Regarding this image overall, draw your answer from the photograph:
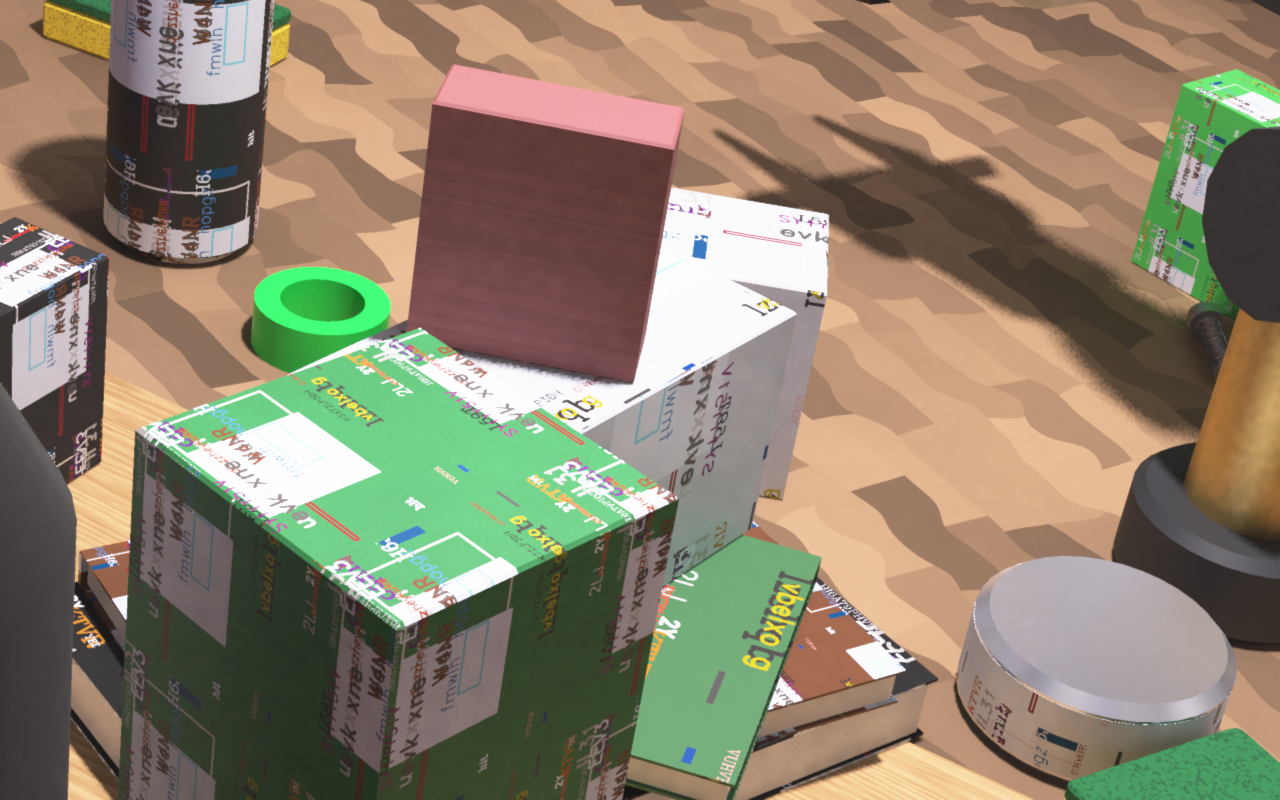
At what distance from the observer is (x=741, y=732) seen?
670mm

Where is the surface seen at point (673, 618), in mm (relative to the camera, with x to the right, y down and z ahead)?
(10, 65, 711)

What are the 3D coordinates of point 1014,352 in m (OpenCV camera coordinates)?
(0.154, -0.020, 0.985)

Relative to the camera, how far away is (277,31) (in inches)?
43.54

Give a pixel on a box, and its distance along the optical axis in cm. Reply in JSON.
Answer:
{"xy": [542, 221], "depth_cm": 64.3}

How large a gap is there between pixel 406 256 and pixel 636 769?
0.369 m

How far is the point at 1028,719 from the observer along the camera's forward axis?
2.436 ft

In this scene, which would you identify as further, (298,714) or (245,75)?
(245,75)

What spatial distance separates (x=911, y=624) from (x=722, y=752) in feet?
0.543

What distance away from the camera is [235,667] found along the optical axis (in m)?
0.460

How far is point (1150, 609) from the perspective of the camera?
0.777 m

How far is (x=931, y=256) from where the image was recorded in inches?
41.27

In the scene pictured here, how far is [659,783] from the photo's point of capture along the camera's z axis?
0.659 metres

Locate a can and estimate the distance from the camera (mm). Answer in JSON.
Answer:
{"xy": [1091, 665], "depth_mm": 745}

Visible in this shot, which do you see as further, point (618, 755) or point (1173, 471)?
point (1173, 471)

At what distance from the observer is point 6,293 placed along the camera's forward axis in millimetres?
745

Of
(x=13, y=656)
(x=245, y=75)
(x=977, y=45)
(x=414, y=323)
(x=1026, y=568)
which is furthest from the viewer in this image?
(x=977, y=45)

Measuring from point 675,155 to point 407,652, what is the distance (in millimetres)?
253

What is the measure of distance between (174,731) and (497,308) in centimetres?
20.5
